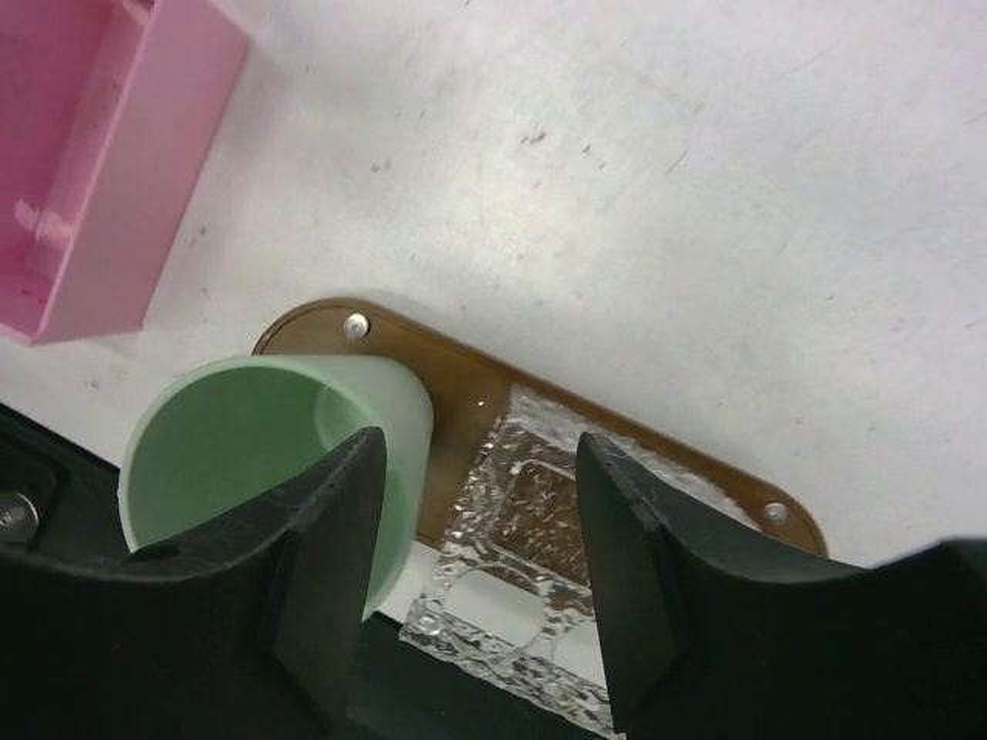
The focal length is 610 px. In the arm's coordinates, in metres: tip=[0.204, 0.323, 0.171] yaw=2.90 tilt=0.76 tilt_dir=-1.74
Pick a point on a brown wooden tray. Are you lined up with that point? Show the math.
Brown wooden tray: pixel (468, 384)
Spot straight below the gripper: (503, 371)
Gap right in the image ≈ -0.018 m
Gap up in the image ≈ -0.006 m
Image right, in the arm's axes = (cos(yaw), sin(yaw)) = (cos(2.90), sin(2.90)) = (-0.971, 0.239)
Image up, in the arm's axes = (-sin(yaw), cos(yaw)) = (-0.239, -0.971)
Move = gap right * image right + gap up * image up = -0.018 * (-0.971, 0.239) + (-0.006) * (-0.239, -0.971) = (0.019, 0.002) m
Target = tip + move = (0.204, 0.323) + (0.019, 0.002) = (0.223, 0.325) m
Length of the move = sqrt(0.019^2 + 0.002^2) = 0.019 m
Lined up (within 0.02 m)? 0.019 < 0.02, so yes
